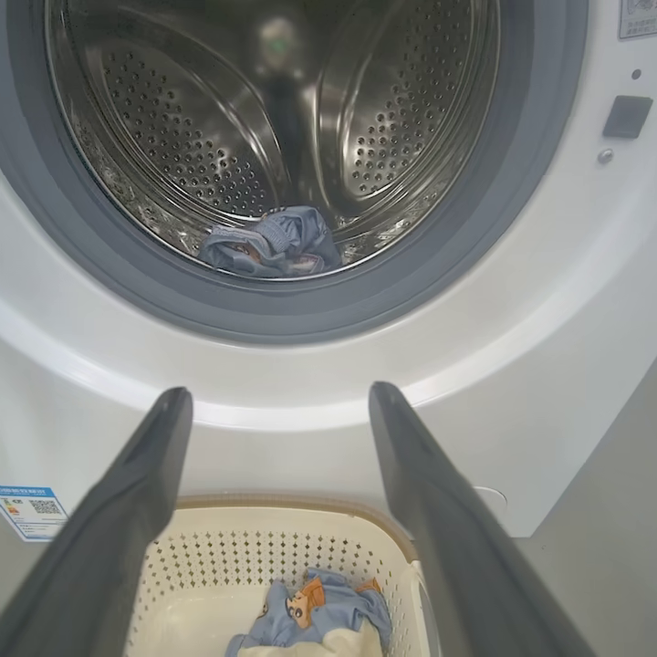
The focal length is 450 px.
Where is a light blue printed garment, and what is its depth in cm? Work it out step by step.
Pixel: (278, 249)
Edge pixels: (198, 258), (331, 235)
Apparent size = √((331 - 198)² + (258 - 235)²) = 135 px
True size ≈ 12.1 cm
Distance from the camera = focal length × true size / apparent size = 450 × 12.1 / 135 = 40.3 cm
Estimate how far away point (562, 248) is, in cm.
29.0
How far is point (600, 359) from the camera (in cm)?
32.9
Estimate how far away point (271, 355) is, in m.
0.349
